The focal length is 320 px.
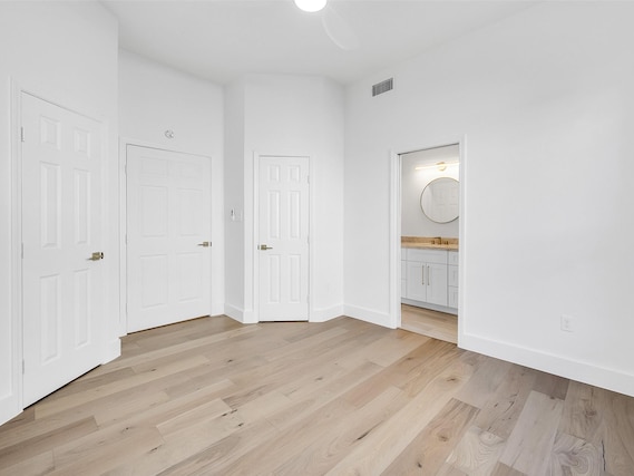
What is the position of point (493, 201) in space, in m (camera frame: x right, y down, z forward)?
(1.63, -0.34, 2.94)

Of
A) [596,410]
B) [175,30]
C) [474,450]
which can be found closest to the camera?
[474,450]

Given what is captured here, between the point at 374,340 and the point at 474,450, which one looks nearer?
the point at 474,450

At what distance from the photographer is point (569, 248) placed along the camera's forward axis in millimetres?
2540

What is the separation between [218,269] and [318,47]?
9.57ft

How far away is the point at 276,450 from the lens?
68.0 inches

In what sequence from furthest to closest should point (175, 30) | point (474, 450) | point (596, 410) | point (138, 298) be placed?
point (138, 298)
point (175, 30)
point (596, 410)
point (474, 450)

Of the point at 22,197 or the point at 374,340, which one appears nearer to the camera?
the point at 22,197

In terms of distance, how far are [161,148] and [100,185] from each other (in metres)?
1.16

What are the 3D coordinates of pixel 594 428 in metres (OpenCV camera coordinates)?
(1.68, 1.15, 1.91)

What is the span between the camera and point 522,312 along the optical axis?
9.15 feet

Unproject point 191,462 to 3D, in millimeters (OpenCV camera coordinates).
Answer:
(-648, 1154, 1642)

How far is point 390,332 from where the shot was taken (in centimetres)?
362

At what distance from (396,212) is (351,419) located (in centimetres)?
238

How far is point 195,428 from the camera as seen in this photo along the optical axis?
6.29ft

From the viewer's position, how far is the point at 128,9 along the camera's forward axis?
277 centimetres

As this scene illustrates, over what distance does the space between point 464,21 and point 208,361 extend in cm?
383

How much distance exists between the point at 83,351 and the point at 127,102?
2556 mm

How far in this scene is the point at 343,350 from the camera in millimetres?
3113

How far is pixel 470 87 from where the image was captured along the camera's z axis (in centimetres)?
306

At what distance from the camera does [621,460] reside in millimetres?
1649

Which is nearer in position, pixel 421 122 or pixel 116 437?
pixel 116 437

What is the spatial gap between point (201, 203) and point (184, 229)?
0.39 m
